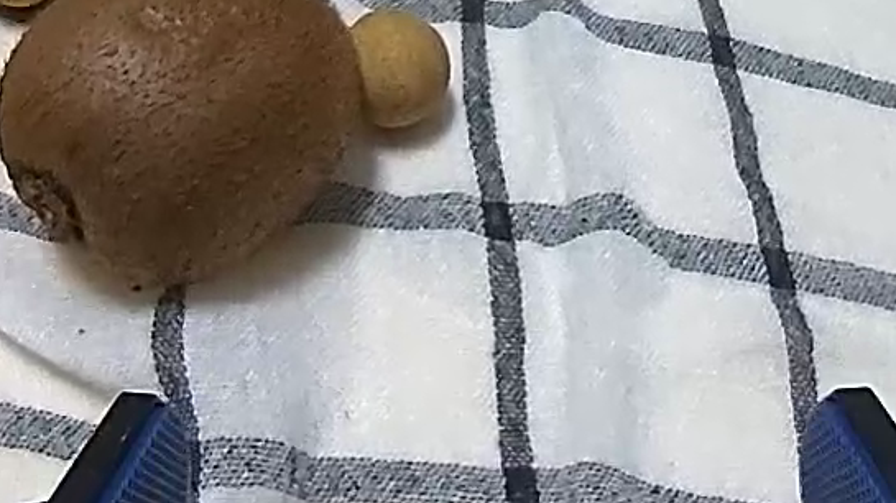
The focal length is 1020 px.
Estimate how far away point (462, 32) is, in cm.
21.7
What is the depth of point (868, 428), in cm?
10.1
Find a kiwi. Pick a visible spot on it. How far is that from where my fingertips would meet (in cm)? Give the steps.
Where the fingertips would meet: at (502, 409), depth ≈ 12.9 cm
Kiwi: at (180, 102), depth ≈ 14.8 cm
Forward = object depth - fingertip depth = 14.8 - 12.9 = 1.9 cm
Right of the fingertips ≈ -4.8 cm
Down from the fingertips ≈ -4.1 cm
Distance = sqrt(forward^2 + right^2 + down^2) = sqrt(1.9^2 + (-4.8)^2 + (-4.1)^2) = 6.6 cm
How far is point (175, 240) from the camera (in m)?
0.152
